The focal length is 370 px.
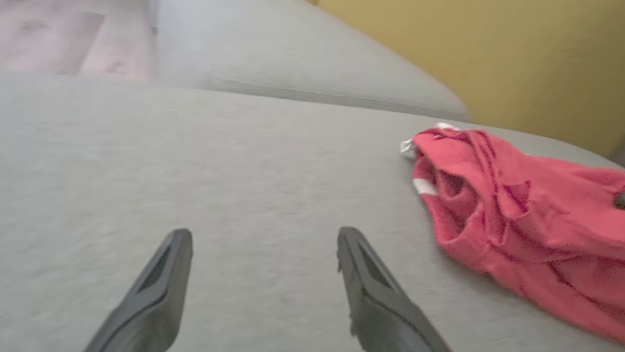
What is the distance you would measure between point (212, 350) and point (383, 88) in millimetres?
608

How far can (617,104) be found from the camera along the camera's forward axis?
758mm

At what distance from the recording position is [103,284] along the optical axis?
0.14m

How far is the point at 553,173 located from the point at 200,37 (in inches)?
23.63

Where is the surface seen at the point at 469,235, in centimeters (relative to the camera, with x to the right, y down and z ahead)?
(8.8, 3.4, 22.0)

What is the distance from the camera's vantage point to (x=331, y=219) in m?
0.22

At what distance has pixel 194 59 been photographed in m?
0.60

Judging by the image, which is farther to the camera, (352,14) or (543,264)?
(352,14)

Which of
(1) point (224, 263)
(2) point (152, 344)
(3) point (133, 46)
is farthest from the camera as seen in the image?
(3) point (133, 46)

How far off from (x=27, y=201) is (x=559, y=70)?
80.5 centimetres

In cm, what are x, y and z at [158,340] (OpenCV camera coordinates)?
(-3.2, 3.4, 7.1)

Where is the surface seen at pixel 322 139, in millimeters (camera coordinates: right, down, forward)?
(7, -30, 317)

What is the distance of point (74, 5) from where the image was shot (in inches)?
78.02

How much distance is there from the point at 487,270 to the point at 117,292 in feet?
0.63

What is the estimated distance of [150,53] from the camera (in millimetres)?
1581

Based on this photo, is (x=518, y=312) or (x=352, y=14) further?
(x=352, y=14)

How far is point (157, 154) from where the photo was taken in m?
0.23

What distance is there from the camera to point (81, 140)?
221 millimetres

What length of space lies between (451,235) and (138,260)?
0.18m

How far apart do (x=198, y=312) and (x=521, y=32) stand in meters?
0.81

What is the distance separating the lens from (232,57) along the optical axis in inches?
23.69

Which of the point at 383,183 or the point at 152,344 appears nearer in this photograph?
the point at 152,344

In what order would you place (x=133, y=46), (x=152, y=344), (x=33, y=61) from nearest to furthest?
(x=152, y=344)
(x=33, y=61)
(x=133, y=46)
